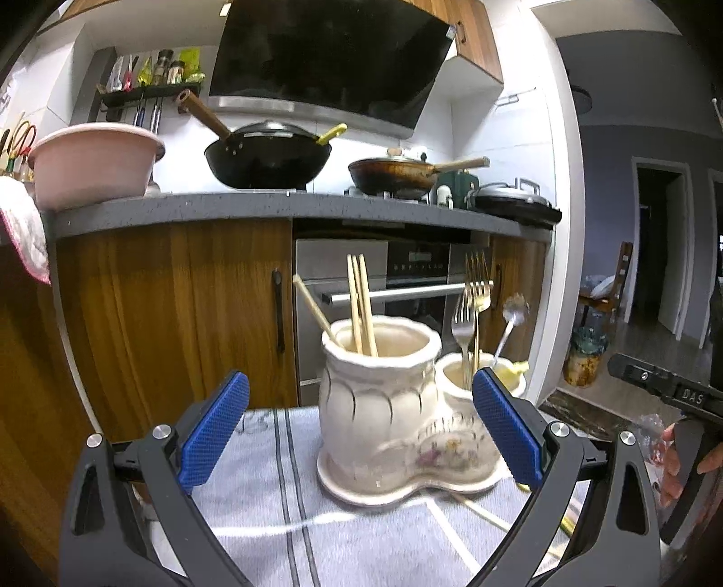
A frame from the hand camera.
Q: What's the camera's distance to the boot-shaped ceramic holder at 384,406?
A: 0.165 metres
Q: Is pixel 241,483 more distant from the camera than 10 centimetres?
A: yes
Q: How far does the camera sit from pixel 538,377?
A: 1.032 metres
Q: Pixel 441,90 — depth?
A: 1.142 metres
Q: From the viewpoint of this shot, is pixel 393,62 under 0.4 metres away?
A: no
